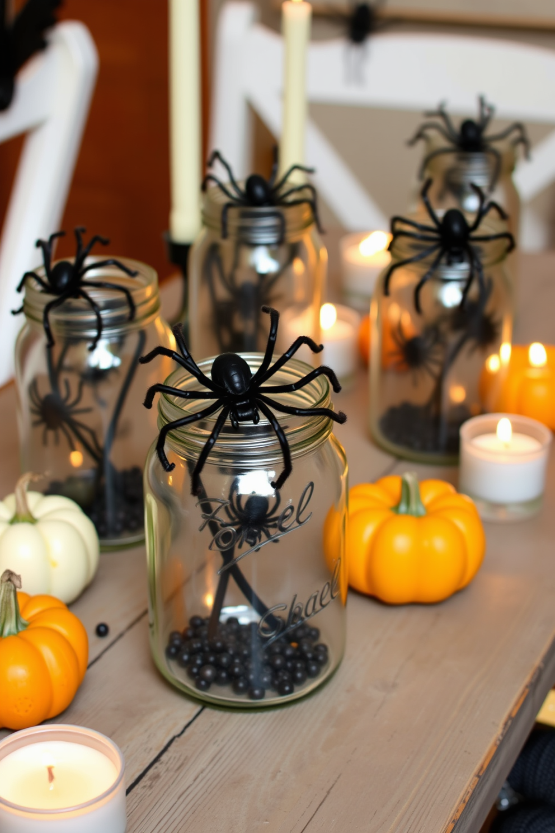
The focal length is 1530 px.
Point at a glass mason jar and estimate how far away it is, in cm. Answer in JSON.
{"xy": [247, 551], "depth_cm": 71.5}
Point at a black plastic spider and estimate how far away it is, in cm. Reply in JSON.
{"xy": [239, 395], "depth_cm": 67.8}
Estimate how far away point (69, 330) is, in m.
0.82
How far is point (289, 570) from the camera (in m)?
0.73
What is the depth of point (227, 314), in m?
0.96
